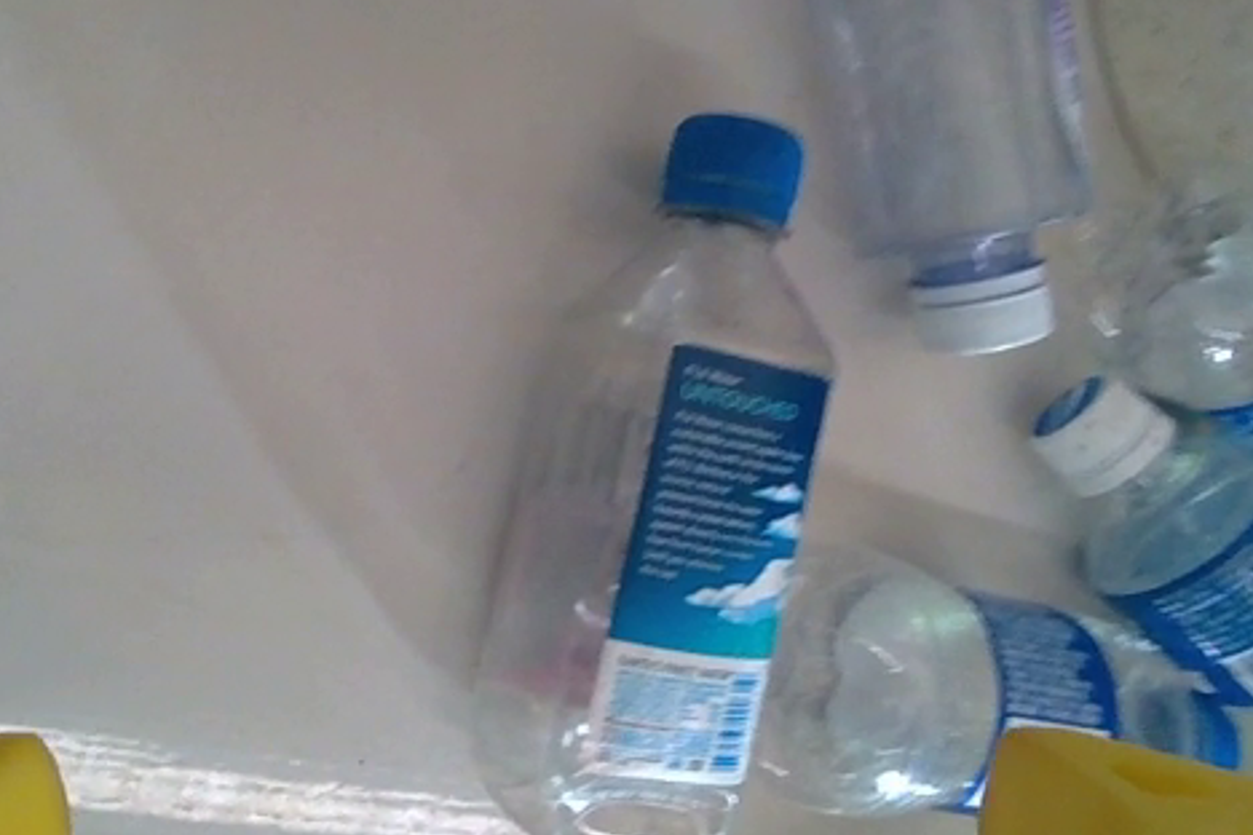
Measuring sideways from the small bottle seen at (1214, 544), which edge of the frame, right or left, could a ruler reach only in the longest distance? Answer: left
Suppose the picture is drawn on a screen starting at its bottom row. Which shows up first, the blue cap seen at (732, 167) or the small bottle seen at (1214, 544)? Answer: the small bottle
